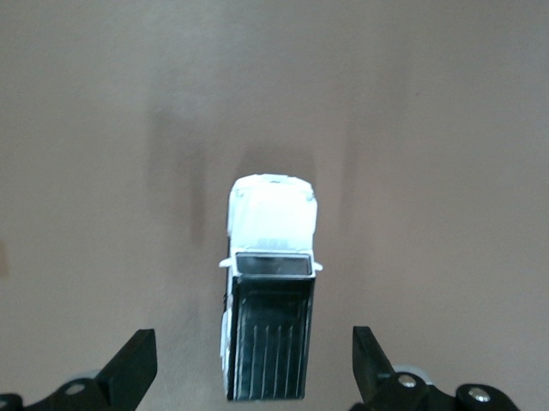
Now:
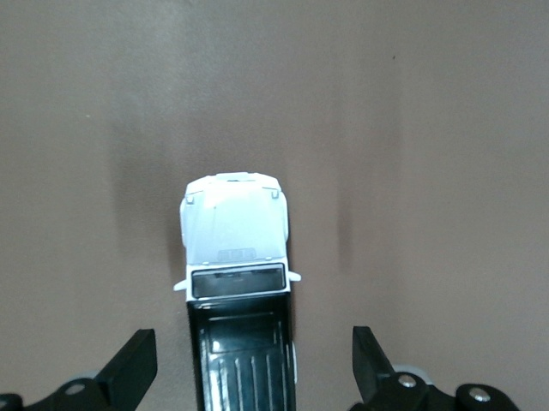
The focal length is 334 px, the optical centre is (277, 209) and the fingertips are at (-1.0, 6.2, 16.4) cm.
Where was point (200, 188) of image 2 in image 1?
[248, 185]
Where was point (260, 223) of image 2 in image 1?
[292, 218]
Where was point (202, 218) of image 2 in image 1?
[249, 210]
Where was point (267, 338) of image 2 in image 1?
[292, 312]
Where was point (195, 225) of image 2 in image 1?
[242, 215]
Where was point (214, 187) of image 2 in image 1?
[260, 186]
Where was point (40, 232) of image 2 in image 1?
[87, 212]
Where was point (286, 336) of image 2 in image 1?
[305, 314]
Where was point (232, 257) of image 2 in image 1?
[269, 245]
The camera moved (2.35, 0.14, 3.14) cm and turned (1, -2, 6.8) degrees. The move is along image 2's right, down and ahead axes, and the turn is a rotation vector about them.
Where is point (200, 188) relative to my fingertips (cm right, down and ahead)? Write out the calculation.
Match in image 1: (248, 185)
Lens distortion: small
Corrected for the turn = (248, 185) rotated by (-1, 2, -6.8) degrees = (257, 194)
Disparity in x = 257 − 200 = 57 px
Pixels from centre = 257 − 277 = -20 px
Depth = (focal length × move right − pixels from centre × move ahead) / disparity = (334 × 2.35 − (-20) × 3.14) / 57 = (784.9 − (-62.8)) / 57 = 847.7 / 57 = 14.9 cm
Right of the camera = (x − centre x) × depth / focal length = (200 − 277) × 14.9 / 334 = -3.4 cm
Down from the camera = (y − centre y) × depth / focal length = (188 − 209) × 14.9 / 334 = -0.9 cm
Offset = (right, down, depth) − fingertips = (-3.4, -0.9, 14.9) − (-1.0, 6.2, 16.4) = (-2.4, -7.1, -1.5) cm
If I closed now, would that point be between the fingertips? no
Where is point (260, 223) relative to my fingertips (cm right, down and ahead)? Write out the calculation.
Match in image 1: (292, 218)
Lens distortion: small
Corrected for the turn = (292, 218) rotated by (-1, 2, -6.8) degrees = (305, 221)
Disparity in x = 305 − 260 = 45 px
Pixels from centre = 305 − 277 = 28 px
Depth = (focal length × move right − pixels from centre × move ahead) / disparity = (334 × 2.35 − 28 × 3.14) / 45 = (784.9 − 87.92) / 45 = 696.98 / 45 = 15.5 cm
Right of the camera = (x − centre x) × depth / focal length = (260 − 277) × 15.5 / 334 = -0.8 cm
Down from the camera = (y − centre y) × depth / focal length = (223 − 209) × 15.5 / 334 = 0.6 cm
Offset = (right, down, depth) − fingertips = (-0.8, 0.6, 15.5) − (-1.0, 6.2, 16.4) = (0.2, -5.6, -0.9) cm
If I closed now, would that point be between the fingertips? no
